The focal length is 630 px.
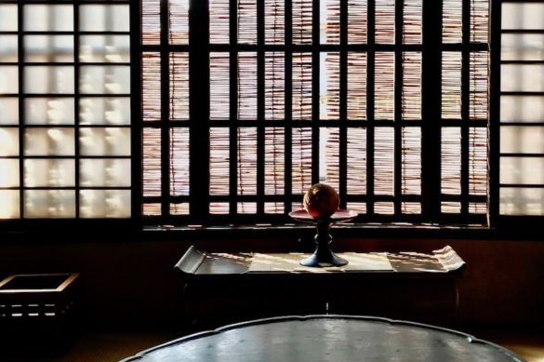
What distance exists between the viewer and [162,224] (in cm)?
449

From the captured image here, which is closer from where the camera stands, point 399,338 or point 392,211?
point 399,338

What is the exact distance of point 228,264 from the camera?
3.89 metres

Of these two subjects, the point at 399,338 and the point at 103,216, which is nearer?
the point at 399,338

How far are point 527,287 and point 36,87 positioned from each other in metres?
3.59

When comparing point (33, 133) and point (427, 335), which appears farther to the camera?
point (33, 133)

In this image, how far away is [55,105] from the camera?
437cm

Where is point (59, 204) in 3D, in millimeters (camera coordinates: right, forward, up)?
(-1435, 4449, -149)

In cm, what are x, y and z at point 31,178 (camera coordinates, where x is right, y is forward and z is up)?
(-162, 443, 3)

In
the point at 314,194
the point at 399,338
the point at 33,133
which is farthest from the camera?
the point at 33,133

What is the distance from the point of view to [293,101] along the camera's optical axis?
4372 millimetres

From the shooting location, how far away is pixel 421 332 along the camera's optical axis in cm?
276

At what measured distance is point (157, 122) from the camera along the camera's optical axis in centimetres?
442

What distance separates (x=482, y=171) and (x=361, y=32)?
4.21ft

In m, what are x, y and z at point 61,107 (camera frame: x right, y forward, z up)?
(-1.42, 4.38, 0.50)

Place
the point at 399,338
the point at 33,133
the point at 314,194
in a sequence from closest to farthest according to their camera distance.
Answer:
the point at 399,338 → the point at 314,194 → the point at 33,133

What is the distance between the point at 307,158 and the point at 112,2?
1.69m

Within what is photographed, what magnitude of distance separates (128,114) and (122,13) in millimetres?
686

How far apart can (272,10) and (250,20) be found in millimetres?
164

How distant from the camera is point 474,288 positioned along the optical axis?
170 inches

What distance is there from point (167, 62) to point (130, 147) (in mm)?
630

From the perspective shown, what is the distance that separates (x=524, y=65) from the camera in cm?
412

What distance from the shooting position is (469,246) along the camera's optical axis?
4274 millimetres
